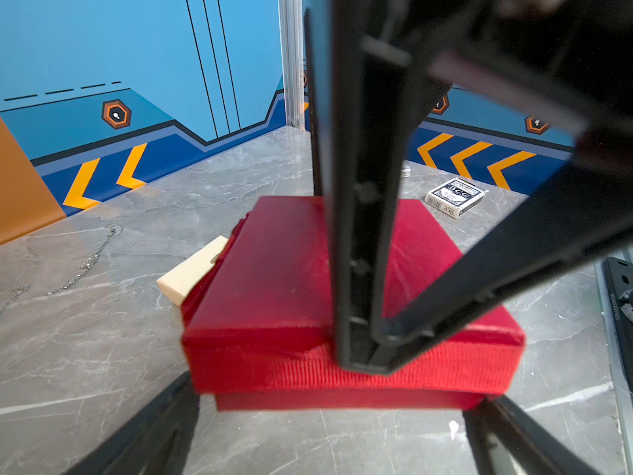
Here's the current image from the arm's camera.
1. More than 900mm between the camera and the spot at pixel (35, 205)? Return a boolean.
False
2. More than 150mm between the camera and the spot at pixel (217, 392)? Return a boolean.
False
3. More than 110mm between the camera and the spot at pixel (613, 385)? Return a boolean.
True
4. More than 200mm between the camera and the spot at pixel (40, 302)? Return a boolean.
True
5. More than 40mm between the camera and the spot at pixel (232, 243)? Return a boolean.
True
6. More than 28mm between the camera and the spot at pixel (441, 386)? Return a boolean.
True
